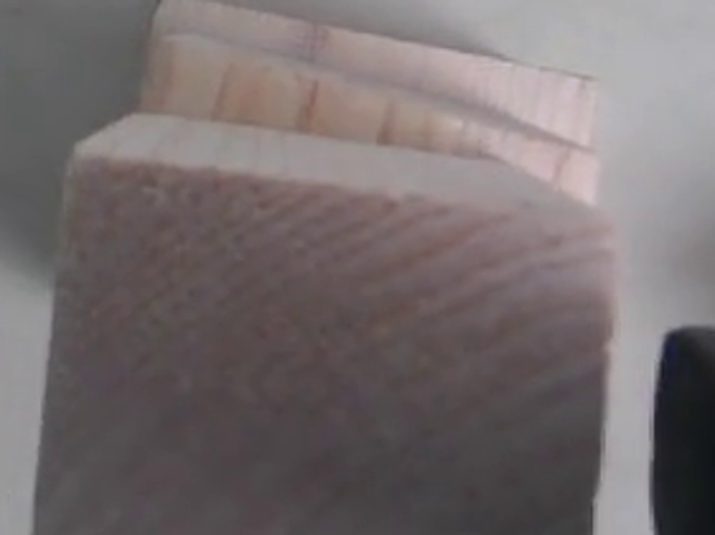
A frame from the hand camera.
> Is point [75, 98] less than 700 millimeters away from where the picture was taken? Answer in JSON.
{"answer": true}
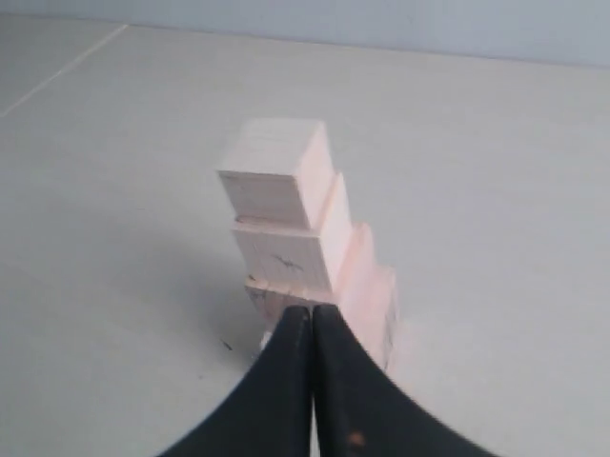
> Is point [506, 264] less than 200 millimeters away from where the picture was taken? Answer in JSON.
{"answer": false}
